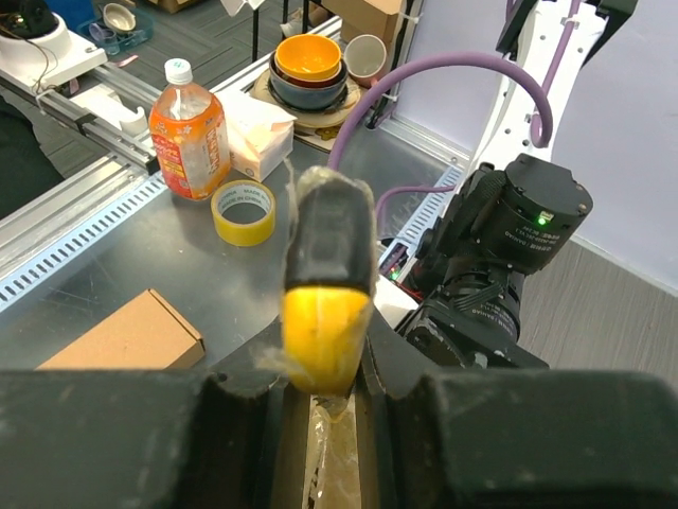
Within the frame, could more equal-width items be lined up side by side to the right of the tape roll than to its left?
yes

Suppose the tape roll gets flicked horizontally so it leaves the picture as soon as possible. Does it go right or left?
left

